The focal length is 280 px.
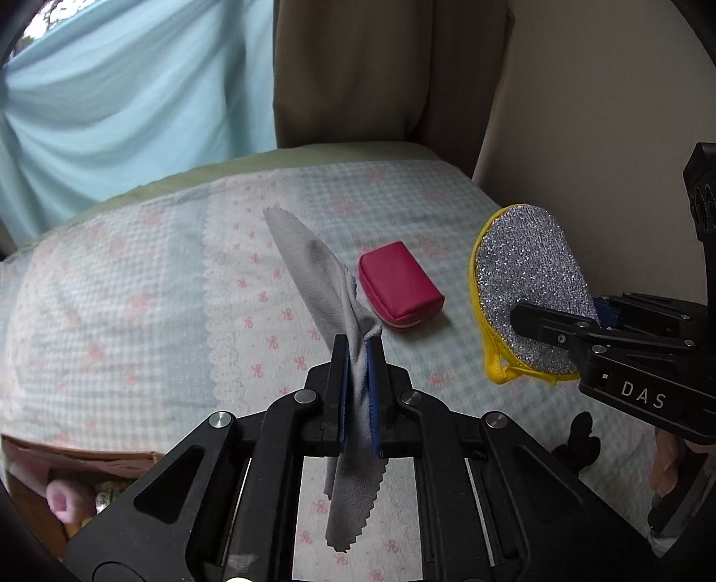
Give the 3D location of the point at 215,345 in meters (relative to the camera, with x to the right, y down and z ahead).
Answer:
(-0.162, 0.080, 0.276)

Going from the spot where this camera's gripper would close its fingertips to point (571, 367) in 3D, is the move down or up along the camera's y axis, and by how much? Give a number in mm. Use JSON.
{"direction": "down", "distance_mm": 23}

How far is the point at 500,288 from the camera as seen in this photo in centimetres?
15.0

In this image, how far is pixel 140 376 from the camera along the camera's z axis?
0.769 feet

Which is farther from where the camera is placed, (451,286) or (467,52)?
(467,52)

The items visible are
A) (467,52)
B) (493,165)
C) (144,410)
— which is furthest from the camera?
(493,165)

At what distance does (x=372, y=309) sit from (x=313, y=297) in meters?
0.20

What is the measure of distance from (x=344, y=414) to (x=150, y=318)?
0.34 meters

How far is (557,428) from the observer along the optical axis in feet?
0.73

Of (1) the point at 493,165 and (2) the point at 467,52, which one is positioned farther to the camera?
(1) the point at 493,165

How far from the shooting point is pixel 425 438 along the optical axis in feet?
0.20

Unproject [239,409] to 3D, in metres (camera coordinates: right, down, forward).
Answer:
(-0.121, 0.136, 0.236)

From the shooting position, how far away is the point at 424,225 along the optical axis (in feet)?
1.38

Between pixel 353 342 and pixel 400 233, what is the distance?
1.025 feet

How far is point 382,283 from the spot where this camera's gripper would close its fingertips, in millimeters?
179

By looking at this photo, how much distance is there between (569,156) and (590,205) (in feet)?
0.38

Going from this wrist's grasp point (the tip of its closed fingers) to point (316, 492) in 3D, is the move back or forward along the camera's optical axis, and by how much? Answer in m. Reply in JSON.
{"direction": "forward", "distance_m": 0.062}

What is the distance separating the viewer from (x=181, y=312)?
11.58 inches

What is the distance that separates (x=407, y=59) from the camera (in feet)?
1.55

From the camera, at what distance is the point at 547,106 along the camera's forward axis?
42.7 centimetres

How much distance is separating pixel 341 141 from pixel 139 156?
0.63 meters

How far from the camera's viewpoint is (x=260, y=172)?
0.49 m

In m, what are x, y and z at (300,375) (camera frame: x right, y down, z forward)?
(-0.060, 0.104, 0.267)

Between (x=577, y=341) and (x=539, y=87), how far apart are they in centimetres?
65.4

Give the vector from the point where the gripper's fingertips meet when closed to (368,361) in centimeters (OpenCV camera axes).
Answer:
(0.4, -0.2, -2.9)

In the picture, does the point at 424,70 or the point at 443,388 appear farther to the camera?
the point at 424,70

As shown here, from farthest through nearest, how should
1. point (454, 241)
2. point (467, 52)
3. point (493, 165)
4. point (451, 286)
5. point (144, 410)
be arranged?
point (493, 165) > point (467, 52) > point (454, 241) > point (451, 286) > point (144, 410)
